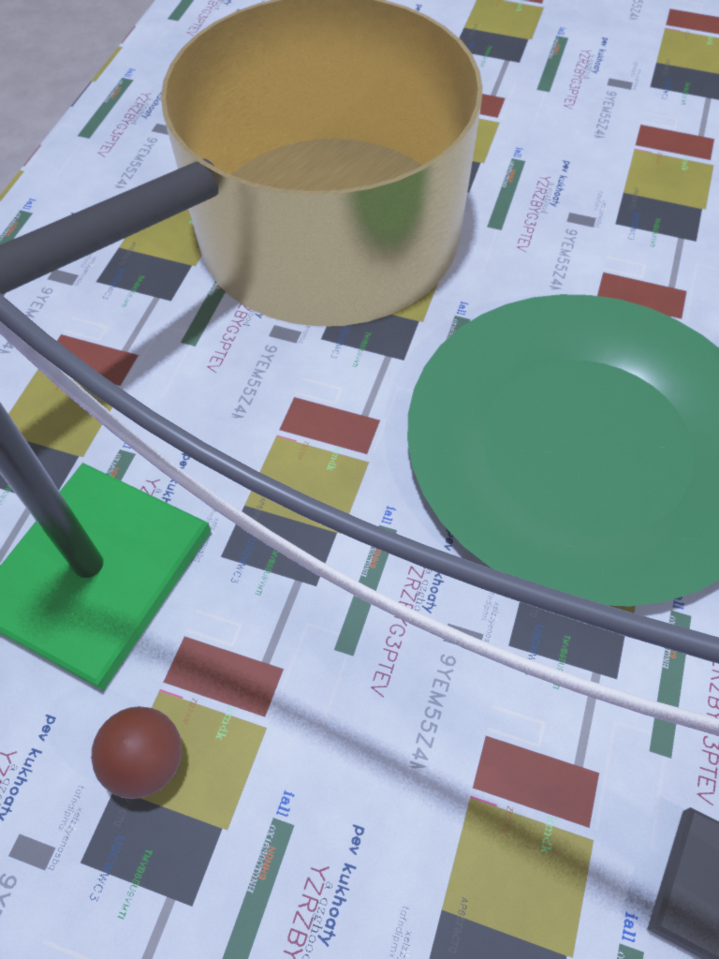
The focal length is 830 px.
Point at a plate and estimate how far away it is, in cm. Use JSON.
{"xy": [576, 447], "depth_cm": 51.0}
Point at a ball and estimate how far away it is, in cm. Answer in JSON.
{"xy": [136, 752], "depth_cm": 38.4}
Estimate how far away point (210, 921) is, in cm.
38.6
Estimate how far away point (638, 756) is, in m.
0.421
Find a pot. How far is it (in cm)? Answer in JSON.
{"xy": [303, 132], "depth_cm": 65.2}
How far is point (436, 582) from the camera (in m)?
0.471
